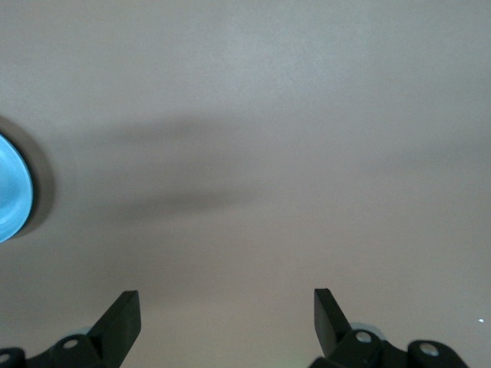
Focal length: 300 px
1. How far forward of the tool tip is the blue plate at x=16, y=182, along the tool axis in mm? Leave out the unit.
263
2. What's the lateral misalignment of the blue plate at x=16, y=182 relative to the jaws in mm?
left 315
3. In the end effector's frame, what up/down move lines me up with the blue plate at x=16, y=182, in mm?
up 35
